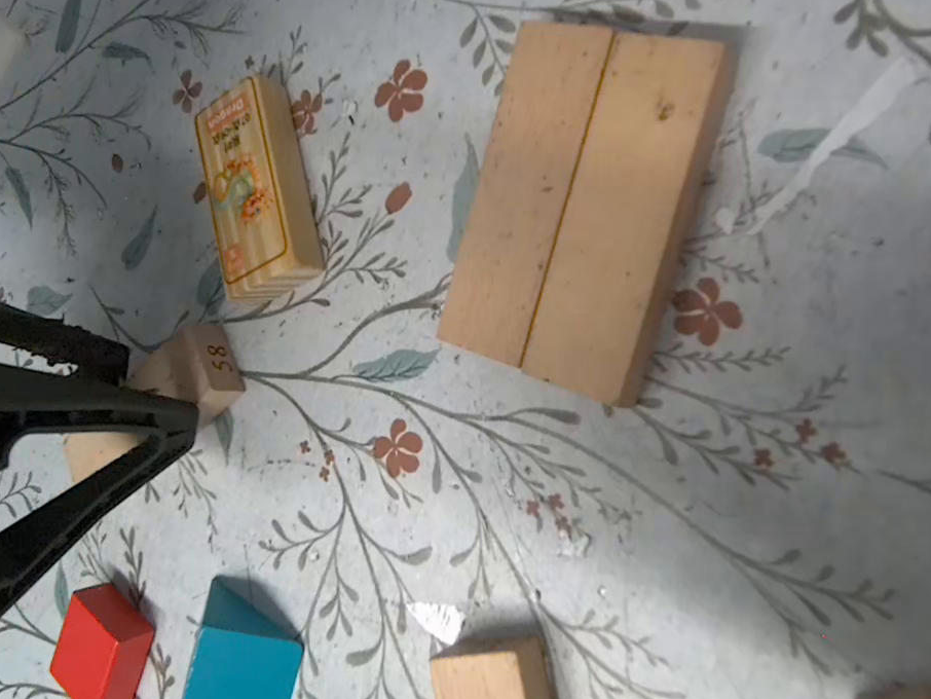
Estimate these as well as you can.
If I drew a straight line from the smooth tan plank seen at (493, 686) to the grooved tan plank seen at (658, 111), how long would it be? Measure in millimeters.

126

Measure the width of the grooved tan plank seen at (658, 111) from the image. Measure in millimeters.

27

